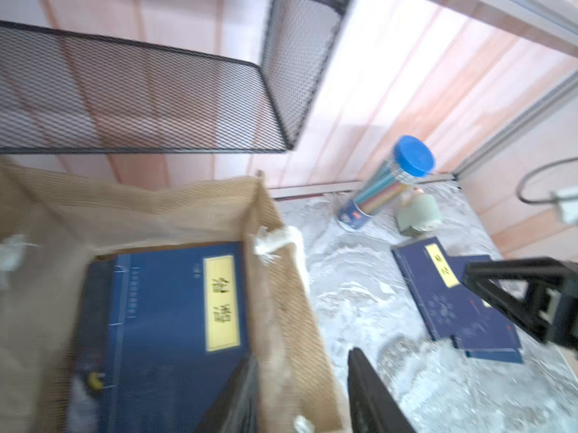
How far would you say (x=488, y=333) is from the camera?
0.460 metres

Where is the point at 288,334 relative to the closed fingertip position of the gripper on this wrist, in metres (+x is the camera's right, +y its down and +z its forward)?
(-0.006, 0.033, 0.090)

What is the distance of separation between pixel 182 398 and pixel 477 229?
0.756 metres

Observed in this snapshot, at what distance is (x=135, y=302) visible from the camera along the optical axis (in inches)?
10.17

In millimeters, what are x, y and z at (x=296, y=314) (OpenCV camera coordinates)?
(6, 70, 183)

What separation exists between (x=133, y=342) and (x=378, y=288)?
39.9cm

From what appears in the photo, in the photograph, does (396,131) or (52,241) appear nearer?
(52,241)

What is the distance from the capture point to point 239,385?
2.84 inches

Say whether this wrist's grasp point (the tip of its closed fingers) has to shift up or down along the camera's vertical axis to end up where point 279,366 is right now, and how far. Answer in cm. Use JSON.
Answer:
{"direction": "down", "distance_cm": 5.7}

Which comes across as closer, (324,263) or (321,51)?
(321,51)

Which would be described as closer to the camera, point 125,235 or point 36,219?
point 36,219

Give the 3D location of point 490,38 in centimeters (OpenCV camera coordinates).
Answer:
(32.4, -26.7, 37.7)

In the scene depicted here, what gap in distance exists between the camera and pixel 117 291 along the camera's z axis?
0.853 ft

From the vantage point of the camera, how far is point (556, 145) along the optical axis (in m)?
0.553

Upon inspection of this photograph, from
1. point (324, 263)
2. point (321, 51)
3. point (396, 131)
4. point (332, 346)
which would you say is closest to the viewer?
point (321, 51)

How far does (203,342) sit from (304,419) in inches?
5.26

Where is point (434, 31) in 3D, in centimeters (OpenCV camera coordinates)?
(21.0, -24.9, 34.2)

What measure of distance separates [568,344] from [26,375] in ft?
1.387

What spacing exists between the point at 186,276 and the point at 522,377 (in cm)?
68.2

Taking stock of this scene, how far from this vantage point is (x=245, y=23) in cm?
26.1

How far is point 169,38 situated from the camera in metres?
0.254

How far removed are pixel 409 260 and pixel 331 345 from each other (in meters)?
0.249

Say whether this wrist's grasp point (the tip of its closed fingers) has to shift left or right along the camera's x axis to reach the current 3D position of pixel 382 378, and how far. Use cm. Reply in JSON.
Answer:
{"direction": "right", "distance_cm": 15.1}

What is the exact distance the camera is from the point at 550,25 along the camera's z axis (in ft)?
1.082

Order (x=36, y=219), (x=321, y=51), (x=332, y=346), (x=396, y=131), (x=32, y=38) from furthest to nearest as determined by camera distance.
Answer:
(x=396, y=131), (x=332, y=346), (x=32, y=38), (x=36, y=219), (x=321, y=51)

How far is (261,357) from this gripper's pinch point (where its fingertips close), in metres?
0.132

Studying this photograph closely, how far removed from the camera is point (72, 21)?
0.735 ft
